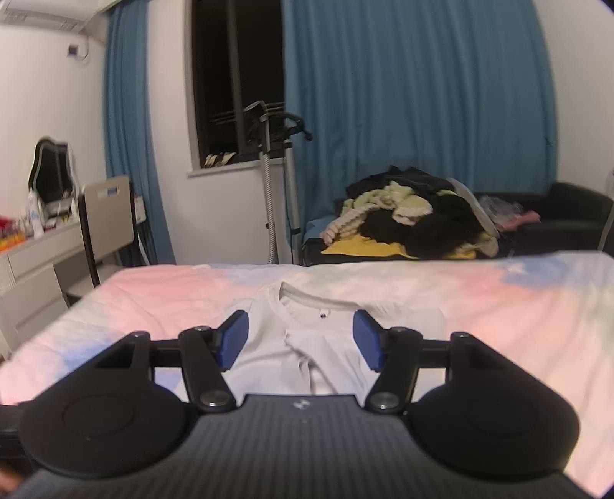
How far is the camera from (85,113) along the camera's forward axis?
4.577 feet

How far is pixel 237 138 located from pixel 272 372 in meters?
1.65

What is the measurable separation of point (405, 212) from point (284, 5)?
4.327 ft

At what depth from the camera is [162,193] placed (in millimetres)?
1818

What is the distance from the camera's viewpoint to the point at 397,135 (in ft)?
4.59

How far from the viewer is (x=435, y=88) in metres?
1.24

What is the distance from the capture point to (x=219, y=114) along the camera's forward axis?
1708 millimetres

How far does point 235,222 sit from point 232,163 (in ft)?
1.23

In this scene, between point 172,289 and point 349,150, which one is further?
point 349,150

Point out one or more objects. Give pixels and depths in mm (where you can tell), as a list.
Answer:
- dark window (234, 80)
- T-shirt (303, 337): 400 mm
- garment steamer (269, 184): 1291 mm
- chair (109, 215): 1105 mm
- mirror (54, 172)

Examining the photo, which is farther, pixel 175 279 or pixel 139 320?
pixel 175 279

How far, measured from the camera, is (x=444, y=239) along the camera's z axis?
1000mm

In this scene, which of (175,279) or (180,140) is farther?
(180,140)

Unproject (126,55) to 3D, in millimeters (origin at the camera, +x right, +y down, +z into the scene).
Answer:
(-1238, -1380, 1402)

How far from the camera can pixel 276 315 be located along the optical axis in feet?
1.54

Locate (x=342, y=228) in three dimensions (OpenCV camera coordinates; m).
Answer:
(0.192, -0.089, 1.277)

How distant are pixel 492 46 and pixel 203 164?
6.541ft

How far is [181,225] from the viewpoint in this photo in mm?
1864
